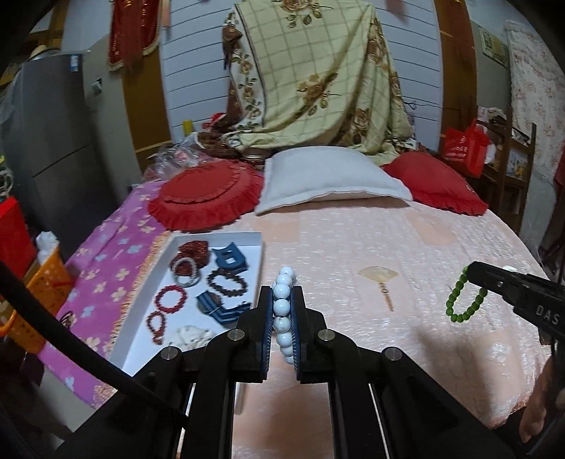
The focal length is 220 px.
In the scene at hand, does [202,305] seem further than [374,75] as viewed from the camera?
No

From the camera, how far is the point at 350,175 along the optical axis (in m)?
0.532

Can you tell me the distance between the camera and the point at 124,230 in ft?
1.867

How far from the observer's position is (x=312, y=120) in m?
0.931

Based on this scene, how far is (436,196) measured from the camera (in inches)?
21.61

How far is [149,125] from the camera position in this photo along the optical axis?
1.094 metres

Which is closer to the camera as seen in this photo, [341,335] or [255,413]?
[341,335]

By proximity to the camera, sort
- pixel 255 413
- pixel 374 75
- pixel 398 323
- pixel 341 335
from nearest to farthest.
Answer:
pixel 341 335, pixel 255 413, pixel 398 323, pixel 374 75

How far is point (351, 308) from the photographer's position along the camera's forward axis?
0.314m

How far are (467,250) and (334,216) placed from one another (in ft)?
1.173

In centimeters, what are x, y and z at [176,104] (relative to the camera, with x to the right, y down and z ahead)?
(-66.0, -82.6, 104.9)

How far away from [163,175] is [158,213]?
0.360 m

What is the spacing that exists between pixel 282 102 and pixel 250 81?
0.207 metres

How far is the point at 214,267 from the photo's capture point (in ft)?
1.330

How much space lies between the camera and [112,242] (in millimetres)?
515

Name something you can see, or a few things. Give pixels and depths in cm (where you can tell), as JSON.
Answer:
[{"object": "orange basket", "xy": [42, 282]}, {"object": "white bead bracelet", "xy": [282, 311]}, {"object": "floral blanket", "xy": [317, 71], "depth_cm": 82.0}, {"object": "white pillow", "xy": [325, 180], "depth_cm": 53.6}, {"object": "white tray", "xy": [252, 256], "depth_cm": 42.7}, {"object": "grey fridge", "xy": [57, 141]}]

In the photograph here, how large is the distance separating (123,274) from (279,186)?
454 millimetres

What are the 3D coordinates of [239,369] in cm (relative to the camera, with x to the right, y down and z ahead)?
(-1.5, 4.5, 6.3)
